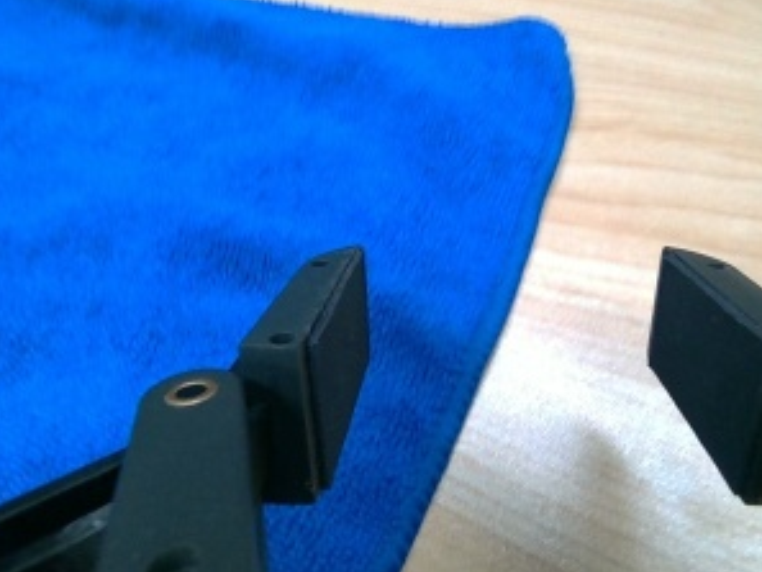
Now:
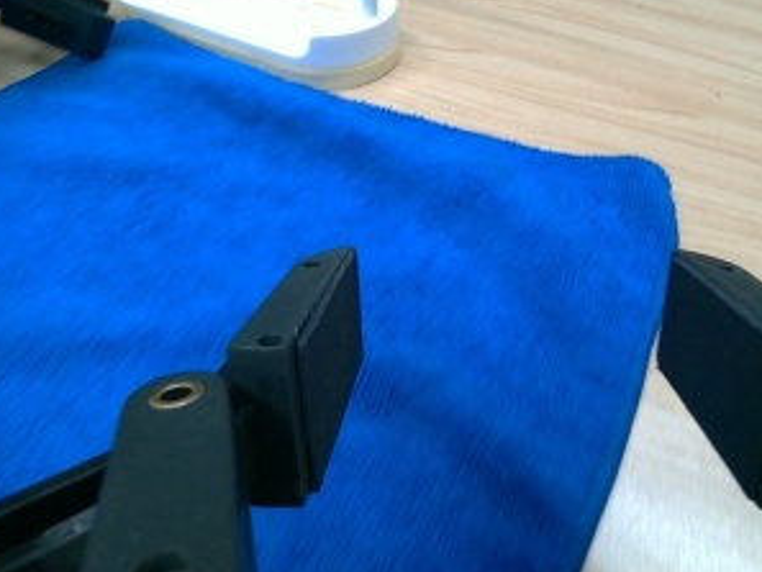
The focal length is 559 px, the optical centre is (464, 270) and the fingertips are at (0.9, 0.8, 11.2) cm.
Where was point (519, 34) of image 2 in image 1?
out of view
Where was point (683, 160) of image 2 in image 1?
[583, 22]
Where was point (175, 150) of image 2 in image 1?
[28, 56]
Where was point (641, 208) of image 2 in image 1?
[533, 67]
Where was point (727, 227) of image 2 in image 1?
[626, 80]
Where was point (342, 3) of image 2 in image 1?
out of view
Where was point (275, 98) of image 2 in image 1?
out of view
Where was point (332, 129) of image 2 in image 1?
[199, 19]
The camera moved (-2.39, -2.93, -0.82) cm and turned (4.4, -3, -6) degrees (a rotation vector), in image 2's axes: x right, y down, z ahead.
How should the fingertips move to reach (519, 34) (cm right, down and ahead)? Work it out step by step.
In image 1: out of view, so can't triangulate
Depth ≈ 30.1 cm
Right of the camera = (x - centre x) · depth / focal length = (519 - 464) · 30.1 / 559 = 3.0 cm
Down from the camera = (y - centre y) · depth / focal length = (34 - 270) · 30.1 / 559 = -12.7 cm
Offset = (right, down, depth) - fingertips = (3.0, -12.7, 30.1) - (0.9, 0.8, 11.2) = (2.1, -13.5, 18.9) cm
Between the fingers? no
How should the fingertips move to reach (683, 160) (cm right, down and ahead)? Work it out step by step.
In image 1: (583, 22)
Lens distortion: small
Without the rotation = (583, 22) rotated by (-4.4, 3, 6) degrees = (633, 84)
Shift in y = 84 - 160 = -76 px
Pixels from centre = 84 - 270 = -186 px
Depth = (focal length · move down - pixels from centre · move ahead) / shift = (559 · (-2.93) - (-186) · (-0.82)) / (-76) = (-1637.87 - 152.52) / (-76) = -1790.39 / (-76) = 23.6 cm
Right of the camera = (x - centre x) · depth / focal length = (683 - 464) · 23.6 / 559 = 9.2 cm
Down from the camera = (y - centre y) · depth / focal length = (160 - 270) · 23.6 / 559 = -4.6 cm
Offset = (right, down, depth) - fingertips = (9.2, -4.6, 23.6) - (0.9, 0.8, 11.2) = (8.3, -5.4, 12.4) cm
Between the fingers? no
